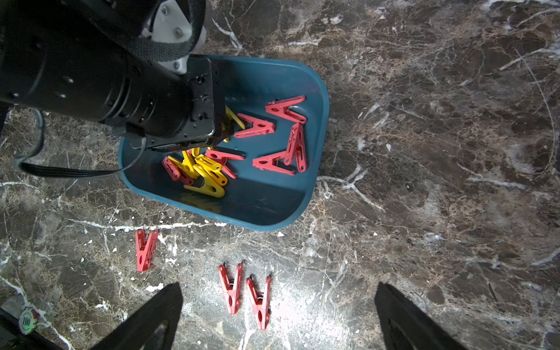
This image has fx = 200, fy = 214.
Q: State whether the shallow teal-blue plastic storage box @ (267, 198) appears left or right of the gripper.
A: left
Q: Compute the displacement from the fingertips to the red clothespin @ (277, 107) in the end-effector frame. In inches, please.
A: left by 0.1 inches, up by 2.1 inches, forward by 8.0 inches
Q: Measured only along the gripper's pointing direction, how far away from the fingertips is the shallow teal-blue plastic storage box? In inches, please.
A: about 6.2 inches
